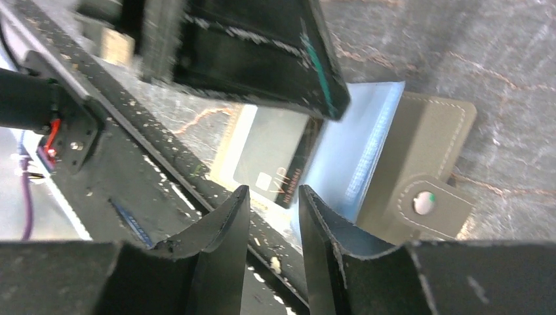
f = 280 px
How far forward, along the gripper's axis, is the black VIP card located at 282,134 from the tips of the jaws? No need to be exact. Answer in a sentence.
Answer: The black VIP card located at 282,134 is 6cm ahead.
